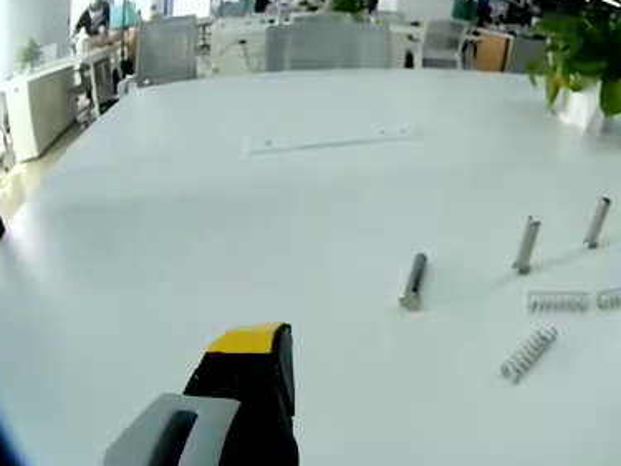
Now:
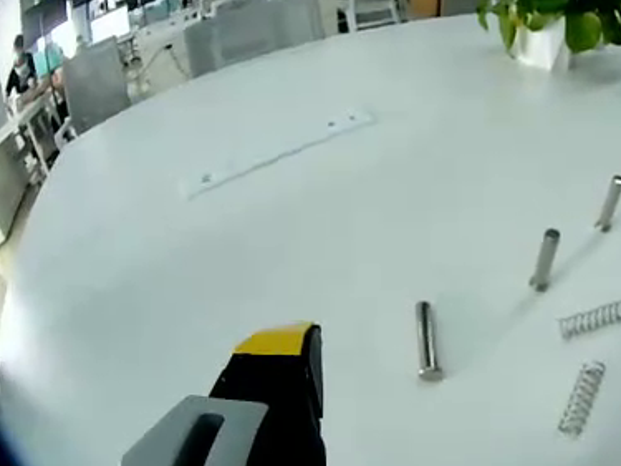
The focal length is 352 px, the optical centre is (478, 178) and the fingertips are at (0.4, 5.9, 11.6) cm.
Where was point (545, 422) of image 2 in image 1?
[491, 362]
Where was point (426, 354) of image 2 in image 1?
[413, 287]
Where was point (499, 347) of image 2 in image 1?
[473, 300]
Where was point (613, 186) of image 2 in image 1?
[600, 206]
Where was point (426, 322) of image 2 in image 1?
[420, 267]
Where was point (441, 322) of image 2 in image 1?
[431, 273]
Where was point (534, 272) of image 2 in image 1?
[517, 257]
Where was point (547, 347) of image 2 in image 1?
[512, 310]
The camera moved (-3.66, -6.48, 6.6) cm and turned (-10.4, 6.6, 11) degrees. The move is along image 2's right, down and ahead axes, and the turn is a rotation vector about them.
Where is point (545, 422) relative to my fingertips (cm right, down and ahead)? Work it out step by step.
Match in image 1: (491, 362)
Lens distortion: too large to triangulate
Estimated depth ≈ 17.7 cm
Right of the camera ≈ 4.2 cm
Down from the camera ≈ 15.0 cm
Offset = (right, down, depth) - fingertips = (4.2, 15.0, 17.7) - (0.4, 5.9, 11.6) = (3.8, 9.1, 6.1) cm
Between the fingers? no
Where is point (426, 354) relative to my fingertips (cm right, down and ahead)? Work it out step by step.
Match in image 1: (413, 287)
Lens distortion: too large to triangulate
Estimated depth ≈ 20.9 cm
Right of the camera ≈ -3.4 cm
Down from the camera ≈ 11.5 cm
Offset = (right, down, depth) - fingertips = (-3.4, 11.5, 20.9) - (0.4, 5.9, 11.6) = (-3.8, 5.6, 9.3) cm
Between the fingers? no
